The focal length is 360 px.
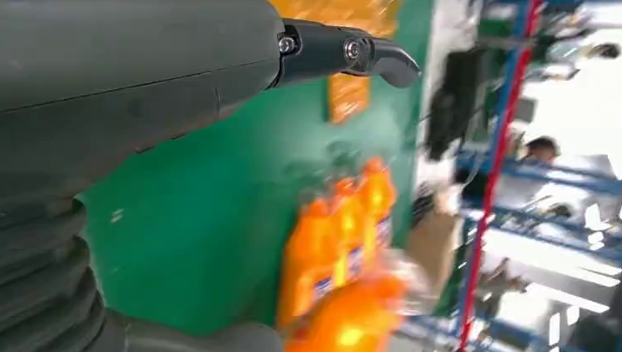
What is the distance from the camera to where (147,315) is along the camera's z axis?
315mm

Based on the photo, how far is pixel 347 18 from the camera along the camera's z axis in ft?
1.662

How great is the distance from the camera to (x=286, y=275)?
1.570 ft

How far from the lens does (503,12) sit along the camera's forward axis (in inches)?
85.82

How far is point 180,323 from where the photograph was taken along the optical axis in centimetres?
34.7
